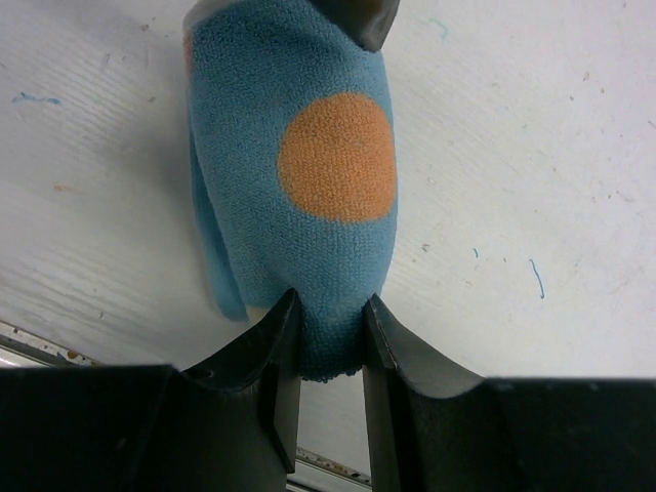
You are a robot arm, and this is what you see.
pixel <454, 324>-pixel <275, 137> closer to camera - Pixel <275, 137>.
the blue towel located at <298, 196>-pixel <10, 226> closer to camera - The blue towel located at <298, 196>.
pixel <178, 467>-pixel <41, 67> closer to camera - Pixel <178, 467>.
pixel <86, 154>-pixel <568, 137> closer to camera - Pixel <86, 154>.
